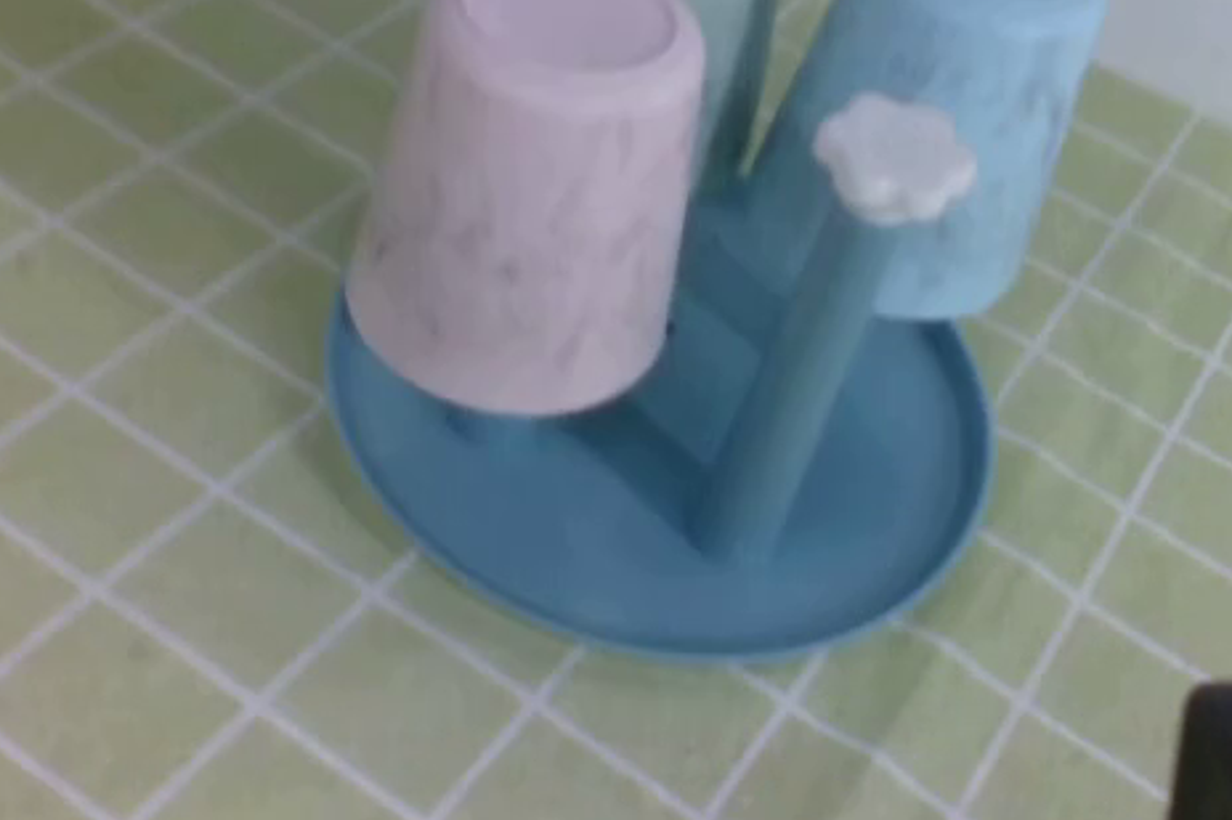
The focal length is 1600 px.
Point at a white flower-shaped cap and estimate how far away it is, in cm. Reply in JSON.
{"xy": [893, 160], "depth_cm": 31.6}
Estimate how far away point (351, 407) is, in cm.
41.9
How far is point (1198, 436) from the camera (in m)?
0.490
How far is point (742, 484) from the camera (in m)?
0.394
